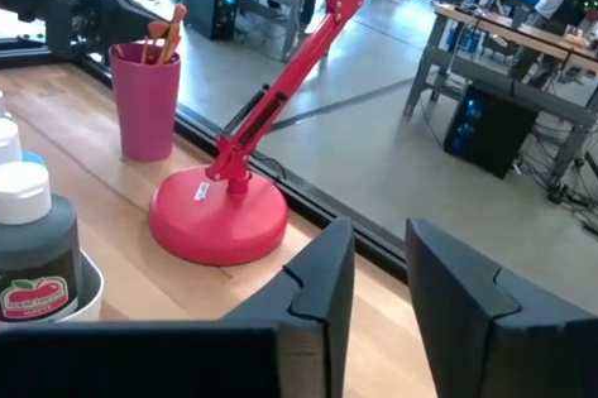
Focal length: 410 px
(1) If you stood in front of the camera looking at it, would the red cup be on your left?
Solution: no
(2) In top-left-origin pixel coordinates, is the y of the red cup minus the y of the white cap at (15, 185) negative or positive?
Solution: negative
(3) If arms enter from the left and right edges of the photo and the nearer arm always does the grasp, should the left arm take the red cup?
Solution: yes
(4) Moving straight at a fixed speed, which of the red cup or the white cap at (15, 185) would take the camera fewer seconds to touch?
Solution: the white cap
